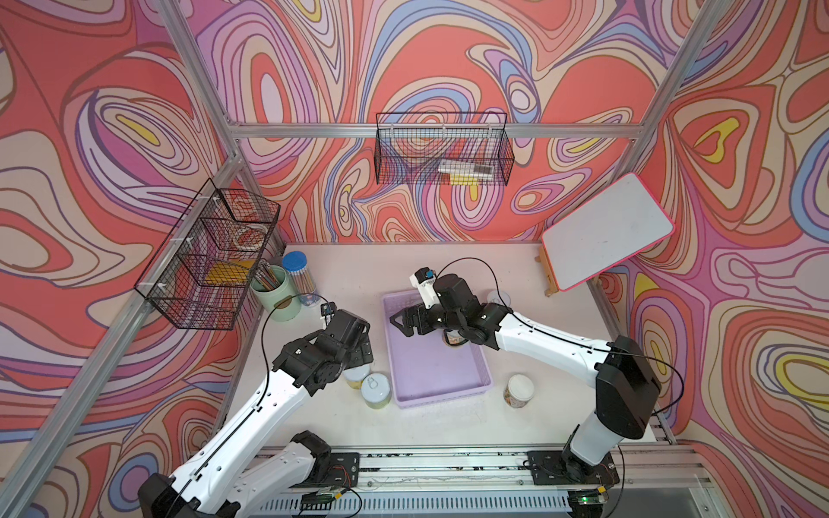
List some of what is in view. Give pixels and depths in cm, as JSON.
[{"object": "green pencil cup", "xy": [272, 286], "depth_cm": 93.9}, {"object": "wooden easel stand", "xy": [553, 287], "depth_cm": 103.5}, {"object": "blue lid pencil tube", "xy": [295, 262], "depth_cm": 90.8}, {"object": "pink framed whiteboard", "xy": [579, 247], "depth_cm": 110.3}]
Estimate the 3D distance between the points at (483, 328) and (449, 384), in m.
0.359
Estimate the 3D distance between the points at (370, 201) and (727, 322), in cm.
101.2
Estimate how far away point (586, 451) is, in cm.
61.9
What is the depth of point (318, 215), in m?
1.163
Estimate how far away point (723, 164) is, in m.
0.693
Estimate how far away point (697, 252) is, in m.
0.755
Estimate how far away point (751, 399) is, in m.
0.637
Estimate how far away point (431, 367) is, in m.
0.915
